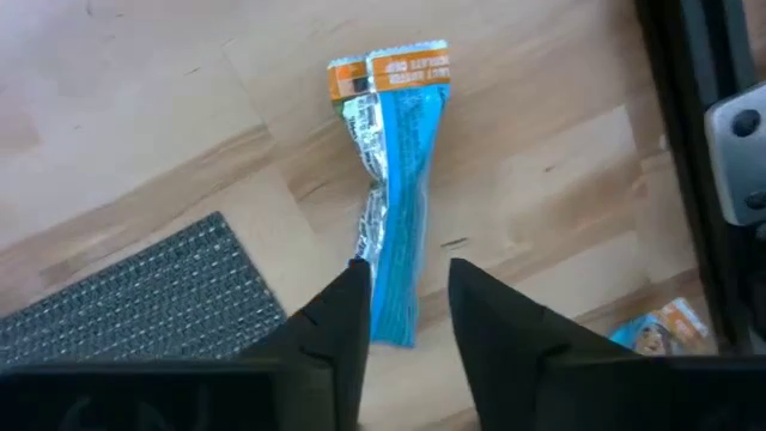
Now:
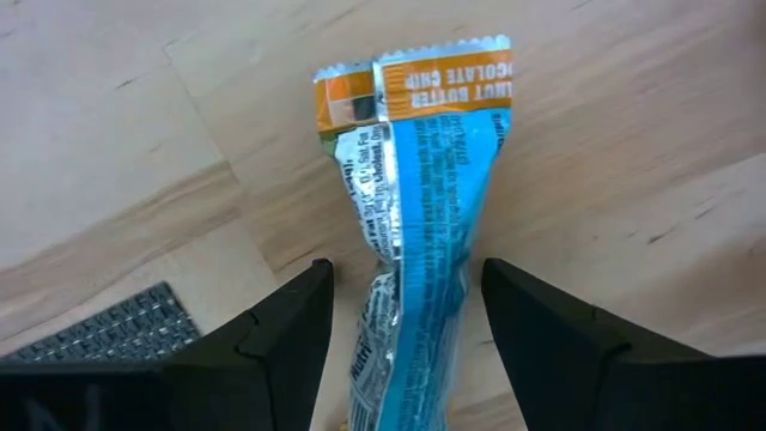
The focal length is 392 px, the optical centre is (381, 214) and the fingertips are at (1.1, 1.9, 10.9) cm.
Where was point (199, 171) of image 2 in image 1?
[245, 131]
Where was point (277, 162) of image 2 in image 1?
[299, 123]
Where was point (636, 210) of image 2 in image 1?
[534, 150]
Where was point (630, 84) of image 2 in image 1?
[527, 68]
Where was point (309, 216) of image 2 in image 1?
[321, 160]
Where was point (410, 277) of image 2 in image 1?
[392, 184]
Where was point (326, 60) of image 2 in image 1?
[332, 54]
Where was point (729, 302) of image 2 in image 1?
[597, 210]
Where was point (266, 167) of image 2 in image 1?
[291, 126]
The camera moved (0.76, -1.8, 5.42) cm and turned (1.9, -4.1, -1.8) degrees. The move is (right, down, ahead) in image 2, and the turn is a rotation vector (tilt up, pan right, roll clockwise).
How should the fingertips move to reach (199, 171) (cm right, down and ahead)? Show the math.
In image 1: (245, 131)
Lens distortion: small
Corrected for the turn = (245, 131) rotated by (-1.9, 4.1, 1.8) degrees = (279, 142)
Shift in x = 279 - 199 = 80 px
Pixels from centre = 279 - 381 = -102 px
Depth = (focal length × move right - pixels from centre × move ahead) / shift = (392 × 0.76 - (-102) × 5.42) / 80 = (297.92 - (-552.84)) / 80 = 850.76 / 80 = 10.6 cm
Right of the camera = (x - centre x) × depth / focal length = (199 - 381) × 10.6 / 392 = -4.9 cm
Down from the camera = (y - centre y) × depth / focal length = (171 - 214) × 10.6 / 392 = -1.2 cm
From the fingertips = (right, down, depth) - fingertips = (-4.9, -1.2, 10.6) - (1.1, 1.9, 10.9) = (-6.0, -3.1, -0.3) cm
Would the fingertips close on that exact spot? no
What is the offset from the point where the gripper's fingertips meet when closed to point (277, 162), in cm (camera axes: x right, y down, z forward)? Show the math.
In image 1: (299, 123)
Lens distortion: small
Corrected for the turn = (299, 123) rotated by (-1.9, 4.1, 1.8) degrees = (331, 136)
Shift in x = 331 - 277 = 54 px
Pixels from centre = 331 - 381 = -50 px
Depth = (focal length × move right - pixels from centre × move ahead) / shift = (392 × 0.76 - (-50) × 5.42) / 54 = (297.92 - (-271)) / 54 = 568.92 / 54 = 10.5 cm
Right of the camera = (x - centre x) × depth / focal length = (277 - 381) × 10.5 / 392 = -2.8 cm
Down from the camera = (y - centre y) × depth / focal length = (162 - 214) × 10.5 / 392 = -1.4 cm
From the fingertips = (right, down, depth) - fingertips = (-2.8, -1.4, 10.5) - (1.1, 1.9, 10.9) = (-3.9, -3.3, -0.4) cm
Would the fingertips close on that exact spot? no
